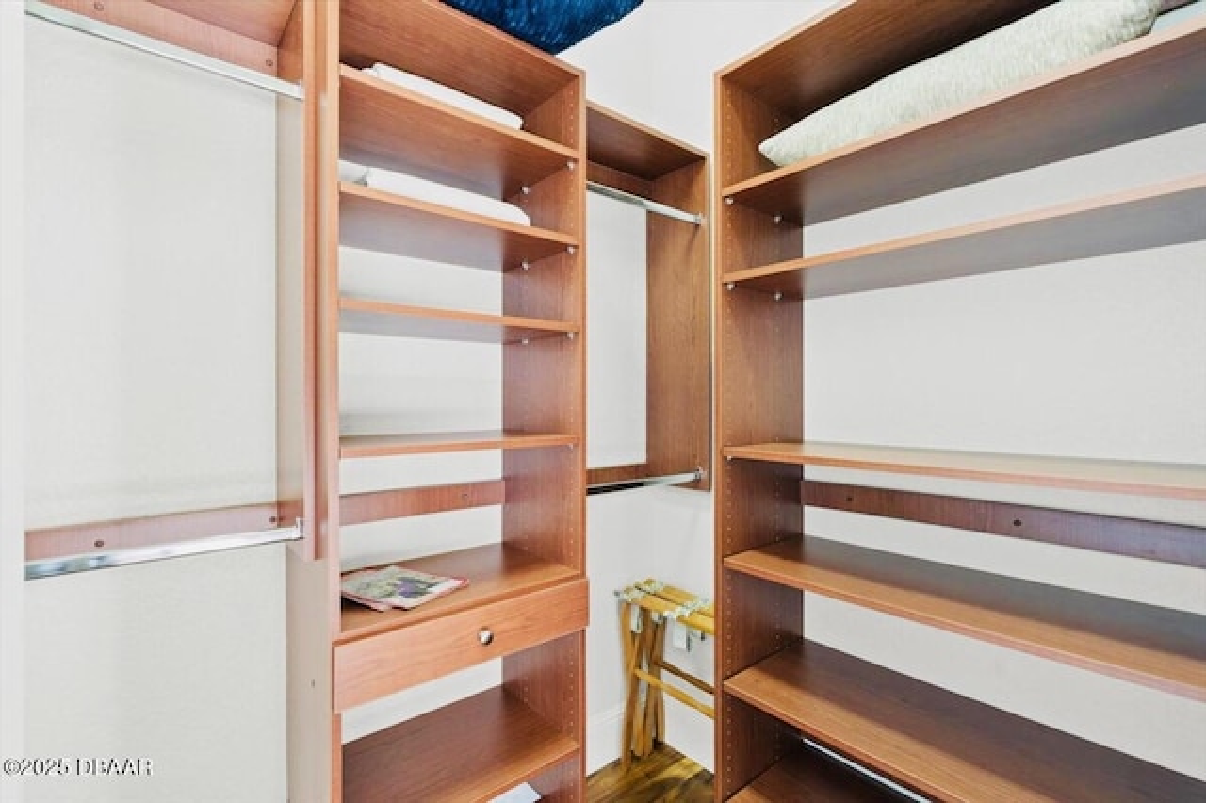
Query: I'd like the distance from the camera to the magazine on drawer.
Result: about 123 cm
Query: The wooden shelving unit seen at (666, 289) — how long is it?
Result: about 100 cm
